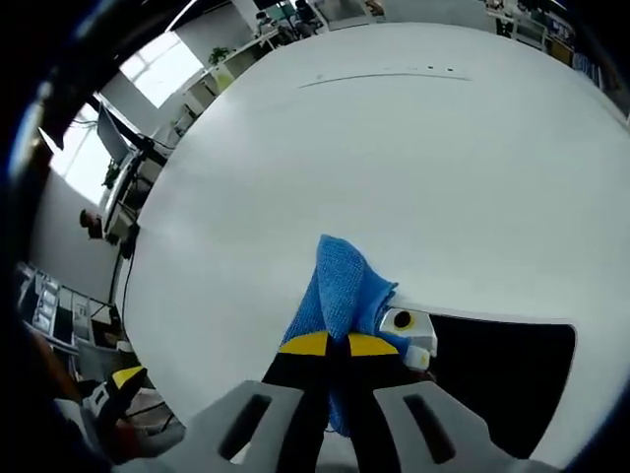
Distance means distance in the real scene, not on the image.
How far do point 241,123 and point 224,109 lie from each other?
19.6 cm

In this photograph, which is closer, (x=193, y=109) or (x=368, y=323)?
(x=368, y=323)

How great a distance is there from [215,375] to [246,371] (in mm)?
49

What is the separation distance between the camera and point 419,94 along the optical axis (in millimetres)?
209

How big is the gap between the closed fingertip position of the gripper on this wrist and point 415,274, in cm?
6.1

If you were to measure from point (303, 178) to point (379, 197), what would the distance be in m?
0.084

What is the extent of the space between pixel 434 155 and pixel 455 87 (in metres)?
0.168

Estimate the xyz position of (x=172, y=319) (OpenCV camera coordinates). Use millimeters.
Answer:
(-209, 108, 206)

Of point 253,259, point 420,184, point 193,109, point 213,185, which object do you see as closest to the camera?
point 420,184

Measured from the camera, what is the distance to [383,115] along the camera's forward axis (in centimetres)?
21.0

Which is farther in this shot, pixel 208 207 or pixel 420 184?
pixel 208 207

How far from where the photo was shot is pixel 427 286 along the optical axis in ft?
0.429

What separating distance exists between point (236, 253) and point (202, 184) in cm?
18.0

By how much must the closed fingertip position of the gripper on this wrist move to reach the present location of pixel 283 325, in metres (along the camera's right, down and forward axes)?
(-0.047, 0.014, 0.027)

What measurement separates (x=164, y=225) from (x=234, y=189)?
19.8 centimetres

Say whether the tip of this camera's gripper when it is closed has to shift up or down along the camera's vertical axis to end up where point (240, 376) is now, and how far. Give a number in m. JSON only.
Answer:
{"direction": "down", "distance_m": 0.071}

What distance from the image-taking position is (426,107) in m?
0.195

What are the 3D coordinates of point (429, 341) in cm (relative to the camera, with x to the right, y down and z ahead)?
(5.9, 5.9, 10.0)

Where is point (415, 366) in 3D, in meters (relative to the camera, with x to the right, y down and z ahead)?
(0.051, 0.073, 0.096)

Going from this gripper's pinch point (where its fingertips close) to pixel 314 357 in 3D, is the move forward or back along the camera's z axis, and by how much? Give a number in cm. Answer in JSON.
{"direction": "back", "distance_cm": 4.8}

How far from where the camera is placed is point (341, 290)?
113mm

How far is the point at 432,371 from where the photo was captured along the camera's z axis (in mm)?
103

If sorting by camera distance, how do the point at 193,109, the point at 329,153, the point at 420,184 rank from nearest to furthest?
the point at 420,184 → the point at 329,153 → the point at 193,109

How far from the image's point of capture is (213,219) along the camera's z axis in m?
0.240

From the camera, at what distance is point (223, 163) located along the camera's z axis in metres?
0.289

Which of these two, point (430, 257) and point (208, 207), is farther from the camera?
point (208, 207)

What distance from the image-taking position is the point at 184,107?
119.90 inches
